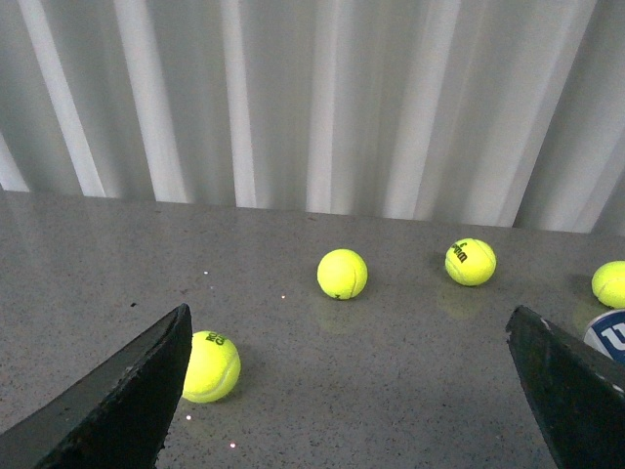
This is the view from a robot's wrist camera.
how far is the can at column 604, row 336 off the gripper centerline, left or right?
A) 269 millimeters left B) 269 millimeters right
B)
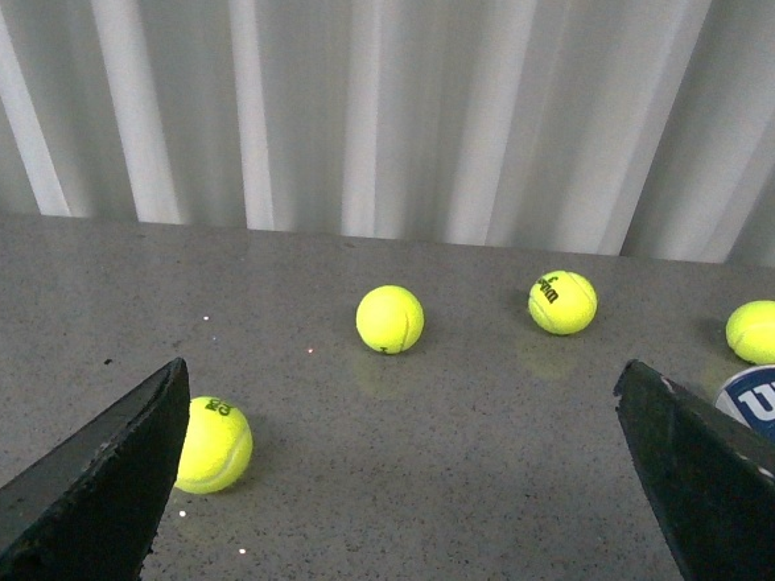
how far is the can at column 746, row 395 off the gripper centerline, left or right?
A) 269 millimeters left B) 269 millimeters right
B)
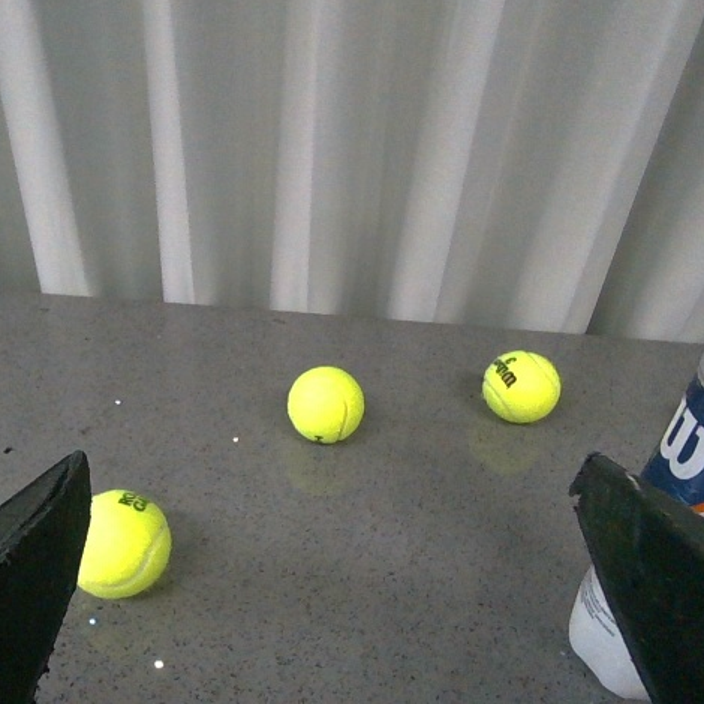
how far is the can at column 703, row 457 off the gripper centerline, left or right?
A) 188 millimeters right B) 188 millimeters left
A)
